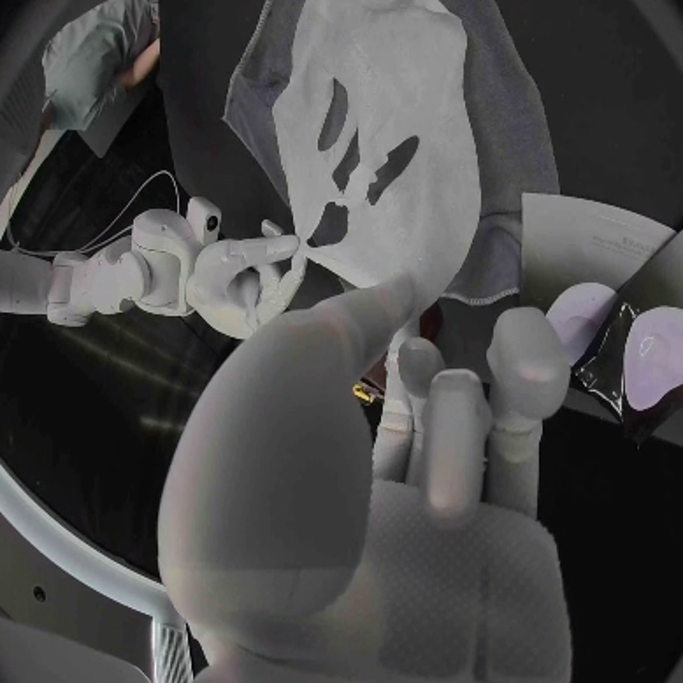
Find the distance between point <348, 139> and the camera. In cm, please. 18.5 centimetres, roughly.
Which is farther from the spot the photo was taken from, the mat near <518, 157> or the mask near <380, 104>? The mask is the farther one.
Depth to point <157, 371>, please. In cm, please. The camera is 93.4 centimetres from point <157, 371>.
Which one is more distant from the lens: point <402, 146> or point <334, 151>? Point <334, 151>, it's more distant.
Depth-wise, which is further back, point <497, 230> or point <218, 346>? Point <218, 346> is the farther one.
